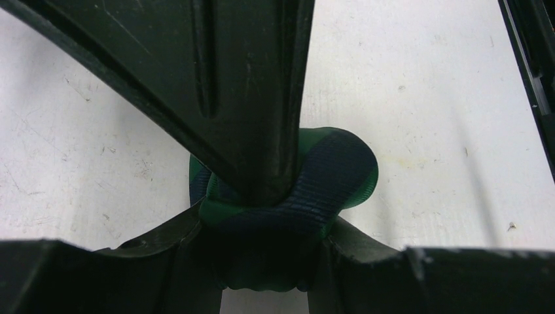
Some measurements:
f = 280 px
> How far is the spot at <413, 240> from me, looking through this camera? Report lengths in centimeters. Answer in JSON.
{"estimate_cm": 15.8}
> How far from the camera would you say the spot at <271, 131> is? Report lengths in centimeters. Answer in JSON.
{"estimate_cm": 7.4}
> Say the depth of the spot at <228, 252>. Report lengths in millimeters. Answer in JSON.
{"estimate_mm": 96}
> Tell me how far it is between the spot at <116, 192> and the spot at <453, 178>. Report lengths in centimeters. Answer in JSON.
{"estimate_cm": 19.4}
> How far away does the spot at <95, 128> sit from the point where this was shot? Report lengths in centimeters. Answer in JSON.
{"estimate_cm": 15.9}
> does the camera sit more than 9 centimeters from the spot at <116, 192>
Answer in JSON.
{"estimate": true}
